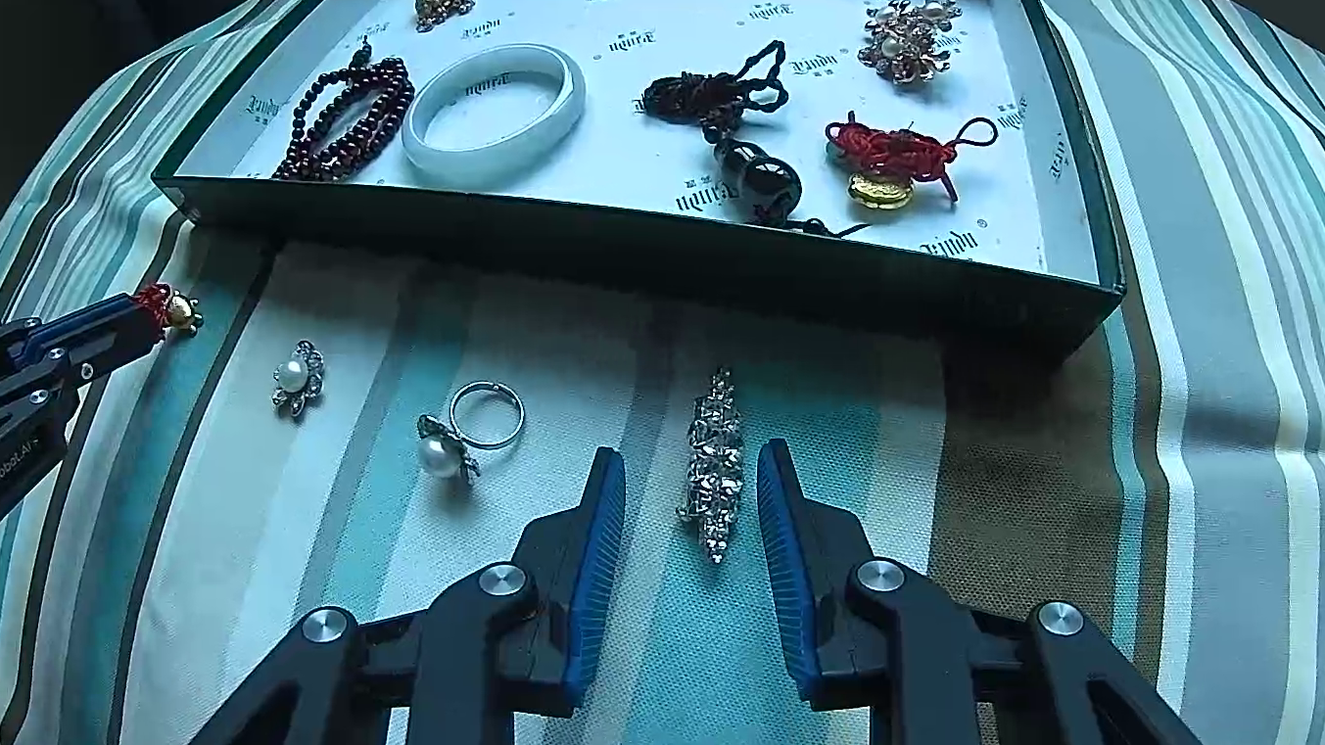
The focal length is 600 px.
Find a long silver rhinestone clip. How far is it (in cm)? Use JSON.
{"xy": [714, 461], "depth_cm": 12.8}
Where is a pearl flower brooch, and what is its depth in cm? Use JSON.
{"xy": [298, 377], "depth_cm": 14.7}
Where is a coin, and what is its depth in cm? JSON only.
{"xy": [880, 193], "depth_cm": 16.3}
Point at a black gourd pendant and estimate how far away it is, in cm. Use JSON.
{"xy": [764, 175], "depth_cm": 16.0}
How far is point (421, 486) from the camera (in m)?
0.14
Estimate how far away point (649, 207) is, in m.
0.17
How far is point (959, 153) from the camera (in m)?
0.18
